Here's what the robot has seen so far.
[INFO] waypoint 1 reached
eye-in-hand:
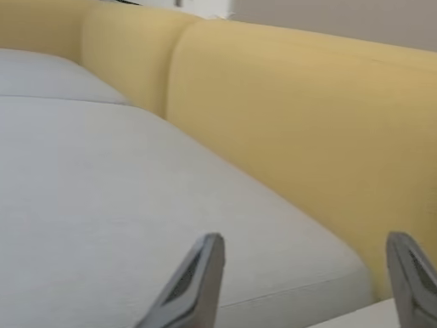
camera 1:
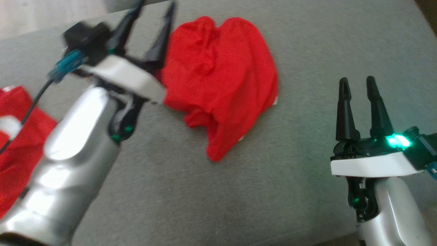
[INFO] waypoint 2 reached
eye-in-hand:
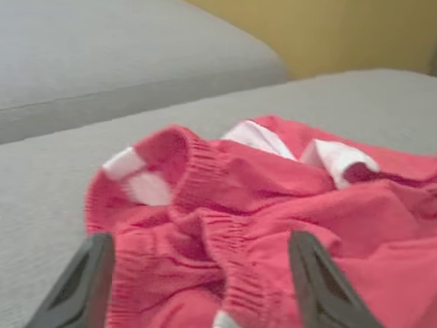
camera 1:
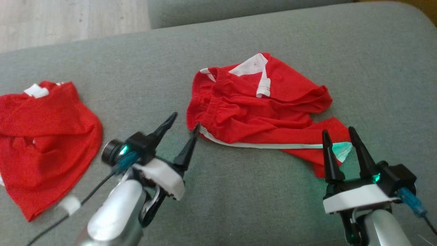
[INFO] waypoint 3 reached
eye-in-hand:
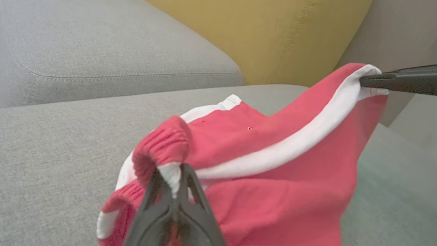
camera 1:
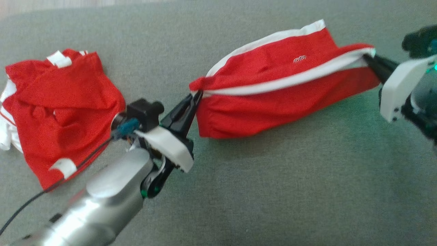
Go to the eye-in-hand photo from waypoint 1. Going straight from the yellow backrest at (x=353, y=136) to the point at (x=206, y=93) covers 0.626m.
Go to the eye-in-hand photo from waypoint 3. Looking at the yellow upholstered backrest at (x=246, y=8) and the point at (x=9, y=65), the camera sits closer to the point at (x=9, y=65).
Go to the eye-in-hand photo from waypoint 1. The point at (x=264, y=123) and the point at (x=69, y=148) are 0.421m apart.
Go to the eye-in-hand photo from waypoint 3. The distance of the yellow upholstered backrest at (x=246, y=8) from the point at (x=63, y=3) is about 0.494m.
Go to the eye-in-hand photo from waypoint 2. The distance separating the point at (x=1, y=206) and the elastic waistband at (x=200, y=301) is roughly 0.149m.
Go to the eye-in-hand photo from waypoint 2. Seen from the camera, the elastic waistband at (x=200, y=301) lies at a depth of 0.176m.
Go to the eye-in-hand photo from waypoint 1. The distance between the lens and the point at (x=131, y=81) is 1.798m.
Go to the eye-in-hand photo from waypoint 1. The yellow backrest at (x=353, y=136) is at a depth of 0.751m.
